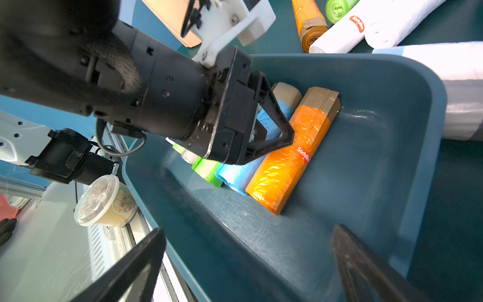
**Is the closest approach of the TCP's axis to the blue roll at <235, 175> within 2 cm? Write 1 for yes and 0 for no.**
0

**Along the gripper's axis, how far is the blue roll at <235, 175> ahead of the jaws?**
10.3 cm

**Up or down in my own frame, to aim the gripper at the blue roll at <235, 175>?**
down

